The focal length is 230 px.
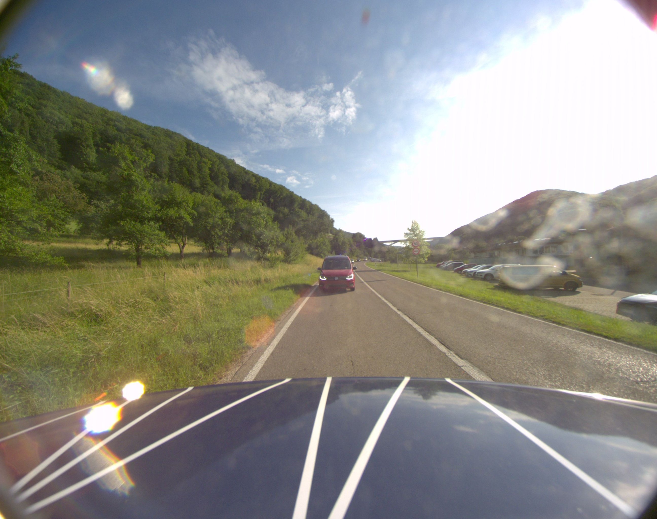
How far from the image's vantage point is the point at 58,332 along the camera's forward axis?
16.9ft

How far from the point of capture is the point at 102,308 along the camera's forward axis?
6380 millimetres

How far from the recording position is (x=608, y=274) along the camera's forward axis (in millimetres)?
23671

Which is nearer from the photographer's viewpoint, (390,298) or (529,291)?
(390,298)

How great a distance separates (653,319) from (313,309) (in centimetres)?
1213

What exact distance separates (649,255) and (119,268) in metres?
40.9

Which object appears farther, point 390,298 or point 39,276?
point 39,276

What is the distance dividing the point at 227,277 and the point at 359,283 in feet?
27.3

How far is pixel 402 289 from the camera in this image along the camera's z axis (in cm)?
1226

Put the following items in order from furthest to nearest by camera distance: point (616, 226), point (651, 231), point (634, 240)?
point (616, 226), point (634, 240), point (651, 231)

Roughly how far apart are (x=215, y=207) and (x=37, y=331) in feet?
64.3

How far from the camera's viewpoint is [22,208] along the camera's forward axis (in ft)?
37.1

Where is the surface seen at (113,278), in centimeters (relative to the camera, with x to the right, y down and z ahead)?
(-1156, 89, 1236)

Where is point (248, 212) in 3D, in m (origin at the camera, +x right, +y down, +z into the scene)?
(-9.74, -5.93, 27.66)

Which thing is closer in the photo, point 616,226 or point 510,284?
point 510,284

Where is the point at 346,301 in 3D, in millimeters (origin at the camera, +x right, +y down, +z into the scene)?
(640, 1546, 9009)

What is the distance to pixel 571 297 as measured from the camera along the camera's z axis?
1496 centimetres

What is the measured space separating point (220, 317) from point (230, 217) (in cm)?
2073

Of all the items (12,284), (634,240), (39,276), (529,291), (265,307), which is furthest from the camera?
(634,240)

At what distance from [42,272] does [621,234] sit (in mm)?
42888

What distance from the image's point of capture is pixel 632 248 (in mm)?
20174

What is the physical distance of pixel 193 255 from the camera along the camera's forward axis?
24.2 m

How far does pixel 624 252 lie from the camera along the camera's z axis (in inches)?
808
